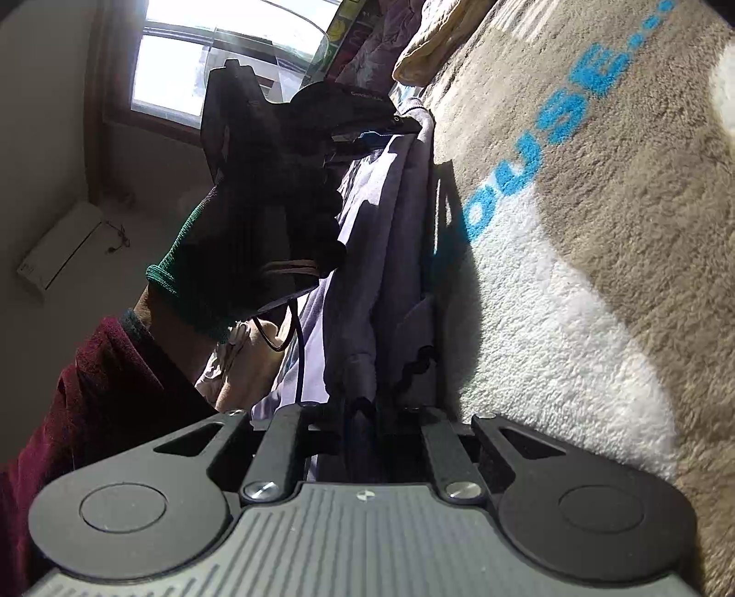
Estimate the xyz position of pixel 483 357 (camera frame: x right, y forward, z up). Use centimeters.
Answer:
(4.1, 11.2, -1.6)

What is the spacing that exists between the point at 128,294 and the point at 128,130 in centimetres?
116.9

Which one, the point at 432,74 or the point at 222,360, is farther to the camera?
the point at 222,360

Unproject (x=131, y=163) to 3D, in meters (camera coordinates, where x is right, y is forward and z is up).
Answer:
(-1.716, 1.945, 1.092)

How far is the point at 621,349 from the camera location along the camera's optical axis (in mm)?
61

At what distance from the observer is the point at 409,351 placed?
0.141 m

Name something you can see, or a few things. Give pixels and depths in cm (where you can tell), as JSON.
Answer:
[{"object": "sweatshirt", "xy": [368, 239]}, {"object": "blanket", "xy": [597, 275], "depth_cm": 7.4}]

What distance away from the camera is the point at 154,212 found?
2272 millimetres

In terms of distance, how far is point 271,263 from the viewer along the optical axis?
20.5 centimetres

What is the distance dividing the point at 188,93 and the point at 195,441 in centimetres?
237.9

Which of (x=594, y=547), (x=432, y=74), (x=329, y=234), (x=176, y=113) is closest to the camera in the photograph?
(x=594, y=547)

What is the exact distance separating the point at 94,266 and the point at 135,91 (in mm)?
1261

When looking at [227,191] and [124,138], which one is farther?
[124,138]

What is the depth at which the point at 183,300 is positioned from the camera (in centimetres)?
19.6

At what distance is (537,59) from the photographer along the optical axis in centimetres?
12.8

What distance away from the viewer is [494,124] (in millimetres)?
159

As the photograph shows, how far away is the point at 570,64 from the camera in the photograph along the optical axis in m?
0.100

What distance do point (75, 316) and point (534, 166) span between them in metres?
2.456
